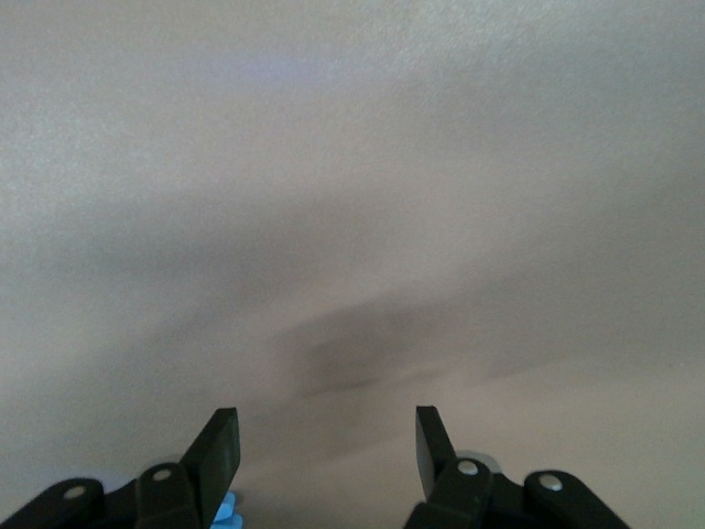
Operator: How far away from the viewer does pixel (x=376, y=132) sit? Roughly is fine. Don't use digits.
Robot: sixteen centimetres
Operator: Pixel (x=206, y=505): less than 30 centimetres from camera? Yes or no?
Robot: yes
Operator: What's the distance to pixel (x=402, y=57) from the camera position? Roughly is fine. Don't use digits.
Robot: fifteen centimetres
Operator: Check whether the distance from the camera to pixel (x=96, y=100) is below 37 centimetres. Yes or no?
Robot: yes
